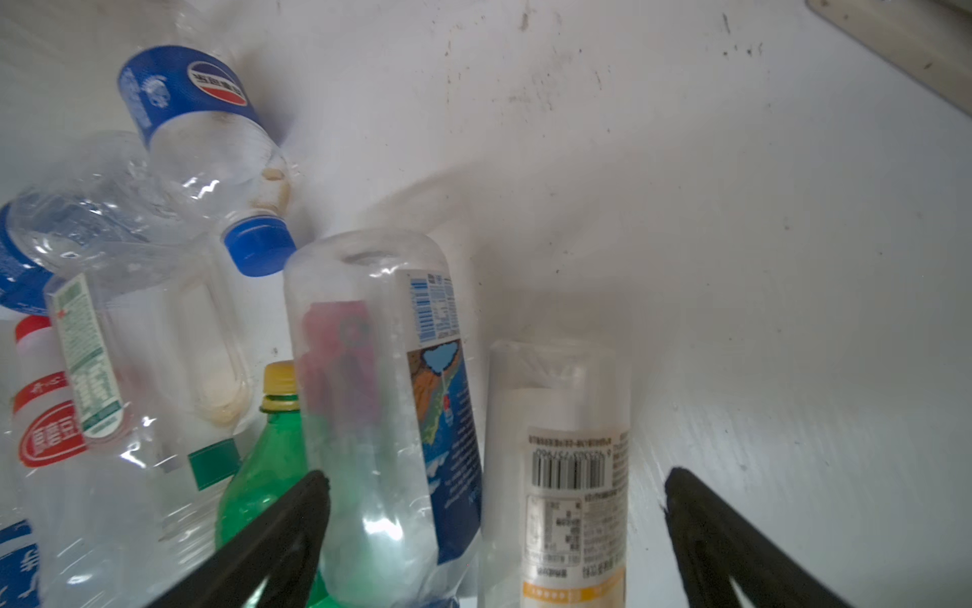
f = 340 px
How much lateral travel brings the tool tip in line with the blue-capped bottle at <217, 161> (centimetres)? Count left as positive.
=> 14.9
How much lateral travel brings the tool tip in line with the labelled bottle at <390, 429> (centimetres)? Positive means left.
=> 4.2
How much lateral travel brings the tool tip in line with the green bottle at <275, 465> (centimetres)? Positive means left.
=> 10.5
To get the blue-capped bottle at <217, 161> straight ahead of the gripper, up or down in its camera view?
=> up
Along the line the hand is pointing, how far ahead of the fingertips does the green bottle at <275, 465> lie (centimetres)?
=> 4.8
